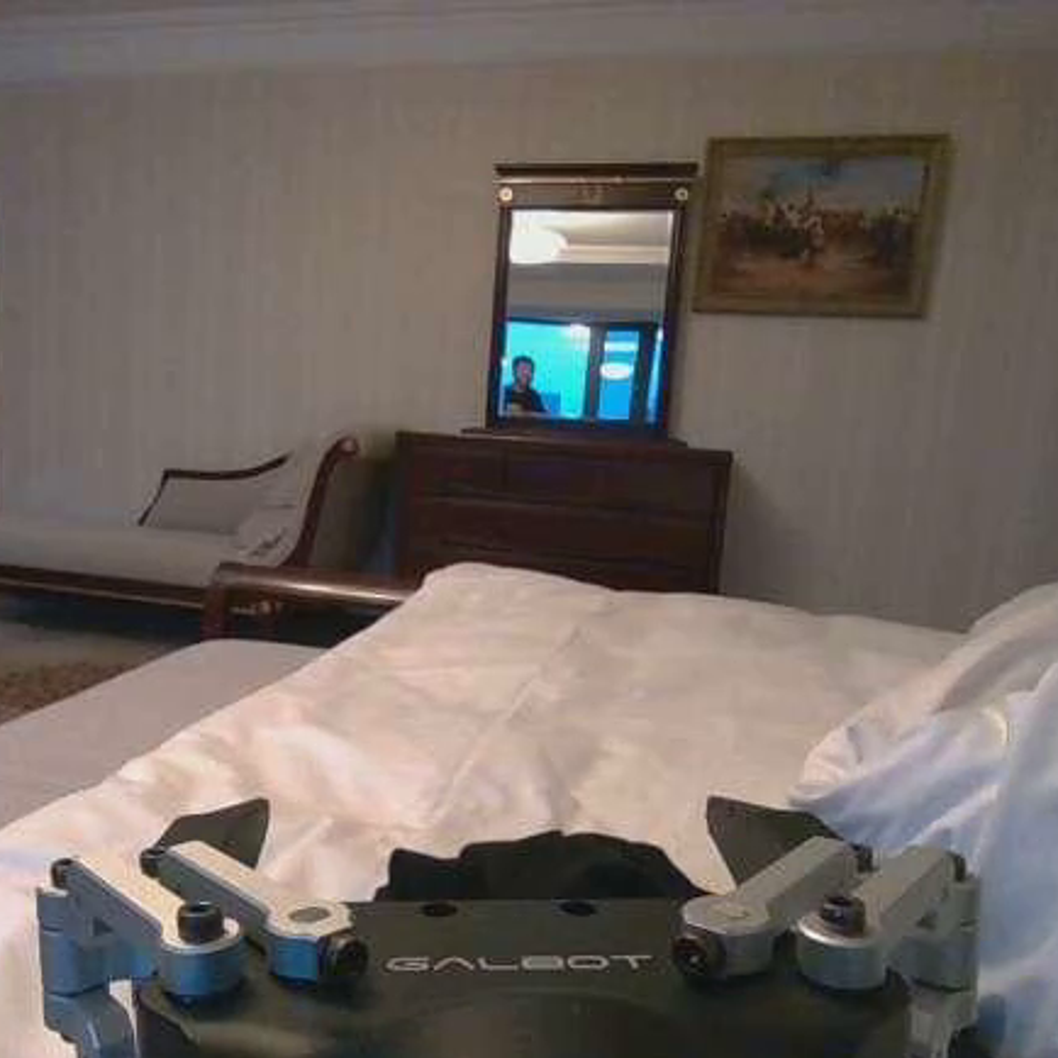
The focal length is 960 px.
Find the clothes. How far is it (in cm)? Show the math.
Location: (530, 864)
Edges: (389, 864), (676, 867)
Size in pixels = √((676 − 389)² + (867 − 864)²) = 287 px
Actual size ≈ 14.9 cm
Distance from the camera = focal length × actual size ÷ size in pixels = 960 × 14.9 ÷ 287 = 49.8 cm
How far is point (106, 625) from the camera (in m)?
3.774
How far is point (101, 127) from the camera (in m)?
3.886
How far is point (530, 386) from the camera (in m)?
3.610
